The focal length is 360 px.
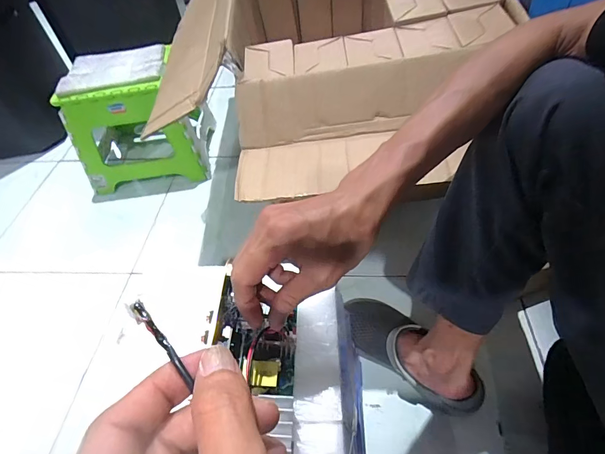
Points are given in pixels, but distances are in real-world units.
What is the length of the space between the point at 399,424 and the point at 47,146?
116.8 centimetres

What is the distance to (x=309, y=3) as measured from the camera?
89.1 centimetres

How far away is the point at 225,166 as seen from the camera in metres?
1.02

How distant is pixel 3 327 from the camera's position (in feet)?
2.45

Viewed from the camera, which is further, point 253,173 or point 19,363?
point 19,363

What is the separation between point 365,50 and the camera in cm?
52.1

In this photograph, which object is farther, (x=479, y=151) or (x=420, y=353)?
(x=420, y=353)

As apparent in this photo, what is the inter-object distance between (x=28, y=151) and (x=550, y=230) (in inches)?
50.74

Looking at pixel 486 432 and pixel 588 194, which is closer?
pixel 588 194

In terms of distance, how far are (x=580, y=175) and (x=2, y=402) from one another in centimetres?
91.0

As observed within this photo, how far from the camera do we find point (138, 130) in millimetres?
1112

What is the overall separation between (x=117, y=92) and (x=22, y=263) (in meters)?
0.47

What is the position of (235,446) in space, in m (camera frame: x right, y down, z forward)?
(-0.020, 0.064, 0.105)

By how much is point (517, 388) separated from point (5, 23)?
4.503 feet

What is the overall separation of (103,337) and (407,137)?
0.71m

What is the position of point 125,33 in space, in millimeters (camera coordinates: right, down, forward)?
(-535, -584, 1100)

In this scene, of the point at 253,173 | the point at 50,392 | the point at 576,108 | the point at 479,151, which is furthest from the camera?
the point at 50,392

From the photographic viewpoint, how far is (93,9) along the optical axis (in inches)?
40.53

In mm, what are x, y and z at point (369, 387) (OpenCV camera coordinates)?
(111, 267, 603)

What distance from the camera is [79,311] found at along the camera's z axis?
0.76 meters

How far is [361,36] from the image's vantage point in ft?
1.73

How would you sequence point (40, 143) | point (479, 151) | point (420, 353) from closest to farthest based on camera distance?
point (479, 151) < point (420, 353) < point (40, 143)

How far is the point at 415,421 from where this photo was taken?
567mm
